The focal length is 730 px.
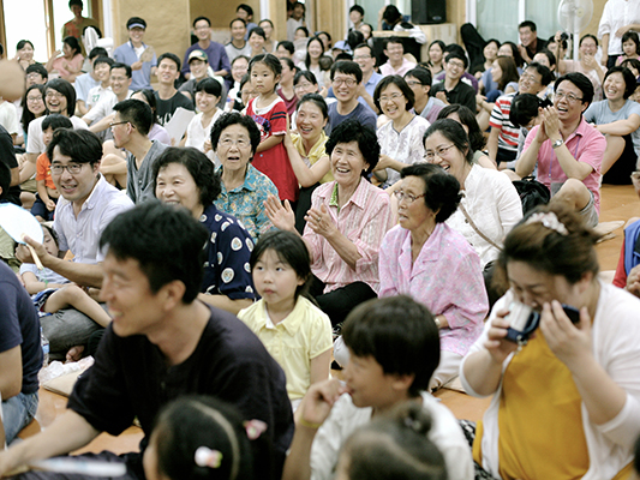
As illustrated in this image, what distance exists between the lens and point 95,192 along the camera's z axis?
3601mm

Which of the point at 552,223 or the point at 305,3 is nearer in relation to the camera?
the point at 552,223

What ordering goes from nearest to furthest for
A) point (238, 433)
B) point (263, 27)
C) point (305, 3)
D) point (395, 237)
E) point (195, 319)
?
point (238, 433) → point (195, 319) → point (395, 237) → point (263, 27) → point (305, 3)

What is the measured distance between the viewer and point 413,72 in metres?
5.95

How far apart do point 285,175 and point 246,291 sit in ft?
5.57

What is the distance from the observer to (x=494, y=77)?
314 inches

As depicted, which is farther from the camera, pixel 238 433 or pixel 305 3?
pixel 305 3

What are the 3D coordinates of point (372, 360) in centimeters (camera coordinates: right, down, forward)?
(12, 28, 167)

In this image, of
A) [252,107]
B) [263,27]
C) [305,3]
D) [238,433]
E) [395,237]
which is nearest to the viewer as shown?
[238,433]

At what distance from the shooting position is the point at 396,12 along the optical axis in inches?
470

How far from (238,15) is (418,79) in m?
6.40

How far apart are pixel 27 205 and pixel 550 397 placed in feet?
16.3

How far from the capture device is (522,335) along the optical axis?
5.59 feet

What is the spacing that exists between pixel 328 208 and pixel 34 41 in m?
9.35

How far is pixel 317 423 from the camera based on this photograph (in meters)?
1.64

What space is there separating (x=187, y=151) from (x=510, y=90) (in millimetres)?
4841

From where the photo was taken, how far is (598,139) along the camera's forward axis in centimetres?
453

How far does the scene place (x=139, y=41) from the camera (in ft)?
31.4

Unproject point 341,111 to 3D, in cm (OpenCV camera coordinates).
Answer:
(16, -96, 544)

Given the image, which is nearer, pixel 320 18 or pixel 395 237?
pixel 395 237

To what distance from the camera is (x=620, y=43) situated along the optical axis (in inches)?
375

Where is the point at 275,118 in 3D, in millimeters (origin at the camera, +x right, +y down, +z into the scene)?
(-299, -820, 4914)

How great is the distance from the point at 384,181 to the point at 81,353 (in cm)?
253
